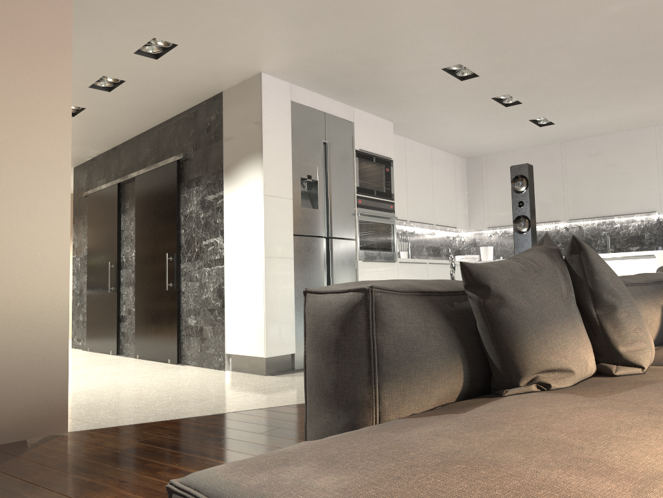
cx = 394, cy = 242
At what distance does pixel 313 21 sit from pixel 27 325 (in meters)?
2.53

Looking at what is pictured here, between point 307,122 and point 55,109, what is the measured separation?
2.45 metres

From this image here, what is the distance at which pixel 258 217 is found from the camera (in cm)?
470

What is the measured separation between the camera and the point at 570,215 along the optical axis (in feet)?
24.0

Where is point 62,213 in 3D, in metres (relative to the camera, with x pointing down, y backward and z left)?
(-0.15, -2.94, 1.71)

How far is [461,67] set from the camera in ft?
15.8

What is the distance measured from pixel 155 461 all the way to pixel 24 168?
161 centimetres

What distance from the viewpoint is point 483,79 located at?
16.7 feet

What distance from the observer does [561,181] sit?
742 cm

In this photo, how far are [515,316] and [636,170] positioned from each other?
6.25 meters

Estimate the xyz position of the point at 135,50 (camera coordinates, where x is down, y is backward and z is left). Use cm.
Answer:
(-144, -426, 193)

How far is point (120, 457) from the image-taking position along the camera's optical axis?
7.87 feet

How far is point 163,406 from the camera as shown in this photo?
345cm

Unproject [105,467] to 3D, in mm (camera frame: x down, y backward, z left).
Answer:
(889, -2260, 1147)

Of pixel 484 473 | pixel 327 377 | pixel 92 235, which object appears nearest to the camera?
pixel 484 473

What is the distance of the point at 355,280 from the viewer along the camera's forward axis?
557 centimetres

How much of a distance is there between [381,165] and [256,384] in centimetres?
279

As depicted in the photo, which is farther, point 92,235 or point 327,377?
point 92,235

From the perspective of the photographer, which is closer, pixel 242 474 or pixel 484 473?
pixel 484 473

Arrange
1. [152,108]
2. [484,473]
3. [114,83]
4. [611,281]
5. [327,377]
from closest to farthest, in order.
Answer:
[484,473]
[327,377]
[611,281]
[114,83]
[152,108]

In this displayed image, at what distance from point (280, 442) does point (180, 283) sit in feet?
11.5

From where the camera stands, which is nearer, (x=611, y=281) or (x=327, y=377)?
(x=327, y=377)

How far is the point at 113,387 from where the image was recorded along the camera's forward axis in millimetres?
4265
